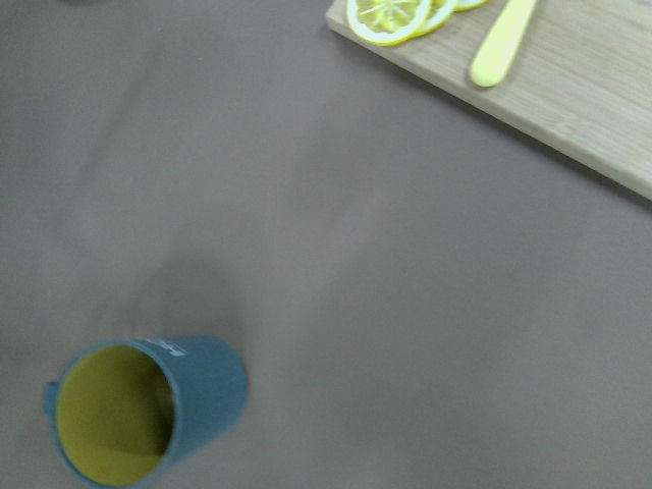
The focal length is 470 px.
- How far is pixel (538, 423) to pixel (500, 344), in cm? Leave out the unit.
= 5.2
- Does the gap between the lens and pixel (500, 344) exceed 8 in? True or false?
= true
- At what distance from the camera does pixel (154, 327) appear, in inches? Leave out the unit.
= 14.3
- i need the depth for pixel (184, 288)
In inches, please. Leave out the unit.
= 14.2
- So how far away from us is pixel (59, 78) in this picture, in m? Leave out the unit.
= 0.414
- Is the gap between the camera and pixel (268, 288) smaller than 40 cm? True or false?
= true
